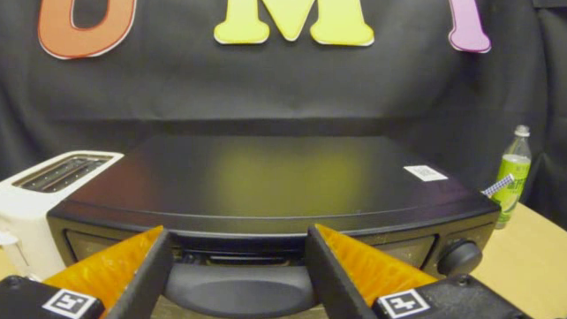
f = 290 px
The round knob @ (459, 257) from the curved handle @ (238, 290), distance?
156 mm
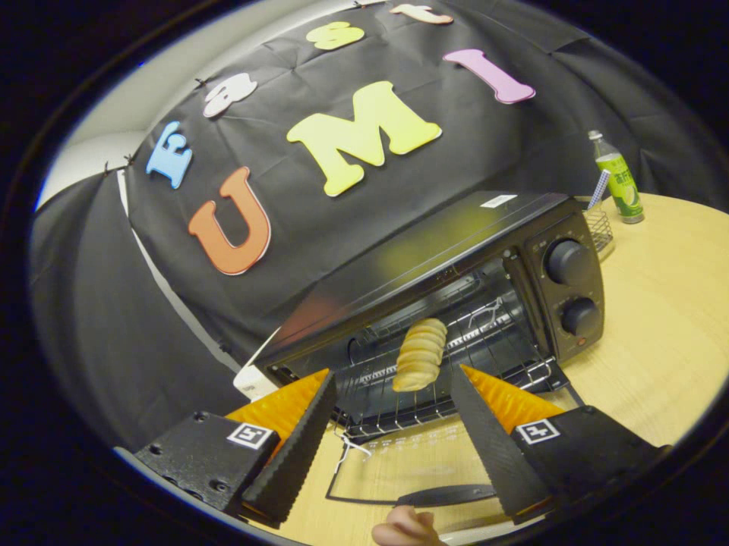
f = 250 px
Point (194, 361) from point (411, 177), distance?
961 mm
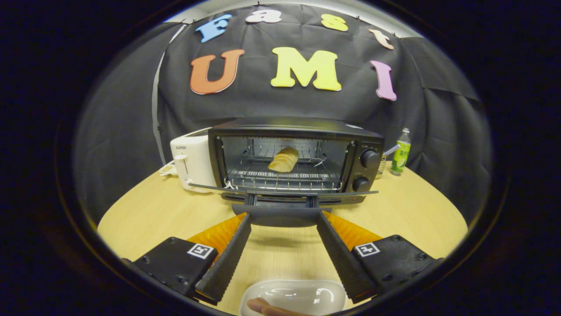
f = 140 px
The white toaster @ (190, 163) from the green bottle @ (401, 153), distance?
670 mm
